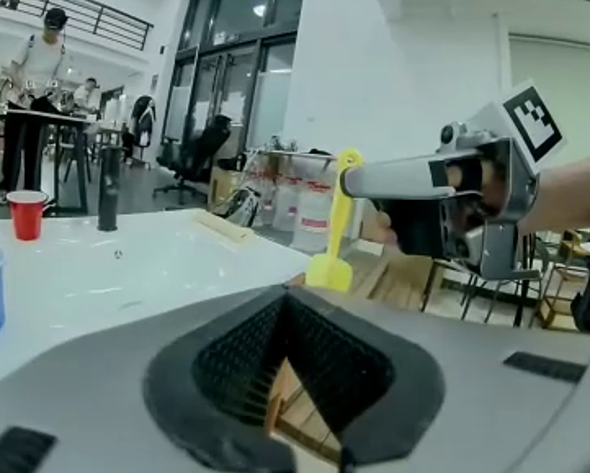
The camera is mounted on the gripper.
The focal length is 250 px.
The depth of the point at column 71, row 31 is 2.8 m.
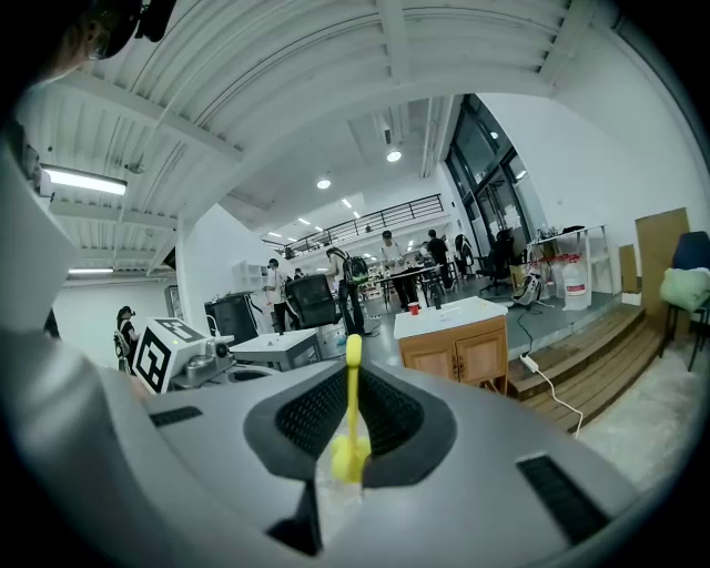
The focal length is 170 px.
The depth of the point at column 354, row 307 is 2.7 m.
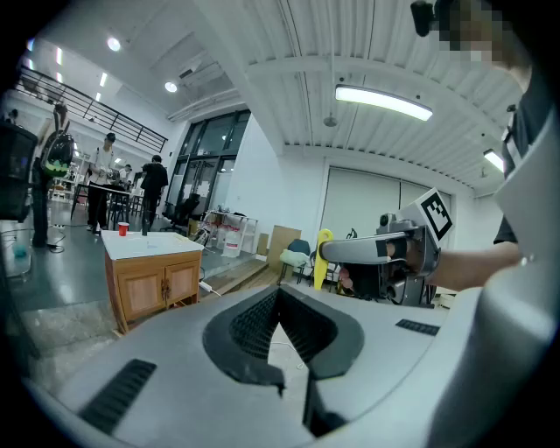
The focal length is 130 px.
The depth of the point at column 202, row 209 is 4.0 m.
